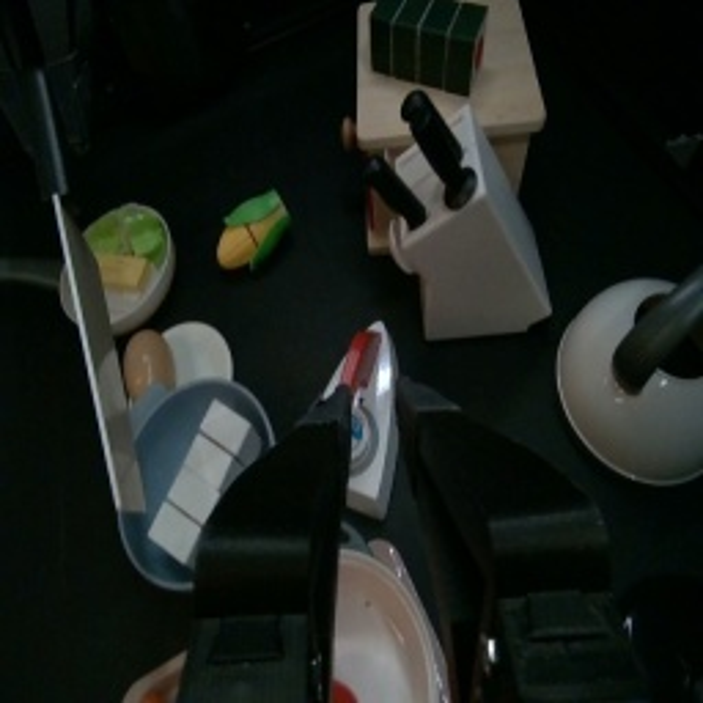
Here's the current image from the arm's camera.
For the spot at (383, 438) versus the spot at (600, 641), the deeper object is the spot at (383, 438).
The pale wooden holder @ (465, 234) is at a depth of 299mm.
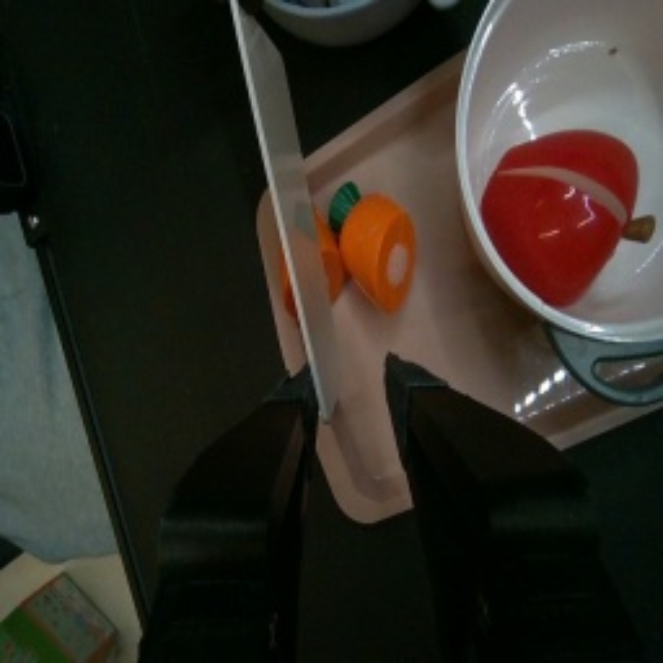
For the pink board @ (436, 340) versus the spot at (252, 596), the deeper object is the pink board @ (436, 340).
The spot at (236, 198) is at a depth of 262mm.
